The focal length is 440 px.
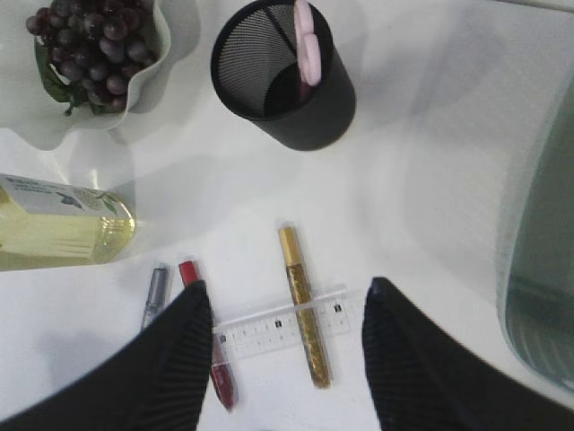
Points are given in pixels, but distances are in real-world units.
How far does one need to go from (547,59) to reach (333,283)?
0.756 ft

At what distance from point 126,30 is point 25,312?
0.987ft

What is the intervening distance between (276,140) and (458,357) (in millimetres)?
318

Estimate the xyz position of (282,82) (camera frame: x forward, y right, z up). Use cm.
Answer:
(37.0, -0.5, 9.7)

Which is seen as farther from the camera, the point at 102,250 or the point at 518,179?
the point at 102,250

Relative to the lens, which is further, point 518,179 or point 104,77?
point 104,77

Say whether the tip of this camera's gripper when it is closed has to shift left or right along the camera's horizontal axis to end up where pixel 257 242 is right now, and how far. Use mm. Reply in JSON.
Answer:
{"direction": "left", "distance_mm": 26}

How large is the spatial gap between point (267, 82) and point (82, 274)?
0.260m

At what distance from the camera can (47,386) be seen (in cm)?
43.5

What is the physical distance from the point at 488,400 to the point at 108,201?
1.278 ft

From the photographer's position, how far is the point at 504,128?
1.076ft

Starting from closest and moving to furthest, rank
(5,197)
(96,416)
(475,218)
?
1. (96,416)
2. (5,197)
3. (475,218)

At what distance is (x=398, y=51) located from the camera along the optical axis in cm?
35.8

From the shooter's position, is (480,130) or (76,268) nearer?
(480,130)

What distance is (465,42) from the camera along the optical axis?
342 mm

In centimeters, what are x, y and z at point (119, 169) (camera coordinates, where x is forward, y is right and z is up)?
(43.3, -16.6, 2.9)

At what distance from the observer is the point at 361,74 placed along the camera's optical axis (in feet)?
1.203

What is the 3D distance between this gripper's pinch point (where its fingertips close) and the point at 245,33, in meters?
0.224

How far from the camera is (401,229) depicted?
34.4 centimetres

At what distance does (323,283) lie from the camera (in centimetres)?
35.9

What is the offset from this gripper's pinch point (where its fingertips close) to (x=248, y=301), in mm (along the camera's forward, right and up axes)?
(256, -33, -63)

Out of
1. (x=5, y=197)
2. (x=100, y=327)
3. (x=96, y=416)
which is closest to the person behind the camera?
(x=96, y=416)

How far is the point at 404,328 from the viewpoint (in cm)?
9.0

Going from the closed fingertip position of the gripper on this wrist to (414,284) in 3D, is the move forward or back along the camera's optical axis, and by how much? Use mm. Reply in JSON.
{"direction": "forward", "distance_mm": 216}

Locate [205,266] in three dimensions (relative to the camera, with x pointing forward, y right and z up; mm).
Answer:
(393, -74, -60)

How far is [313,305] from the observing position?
35.3 centimetres

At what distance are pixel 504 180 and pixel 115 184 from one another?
0.345m
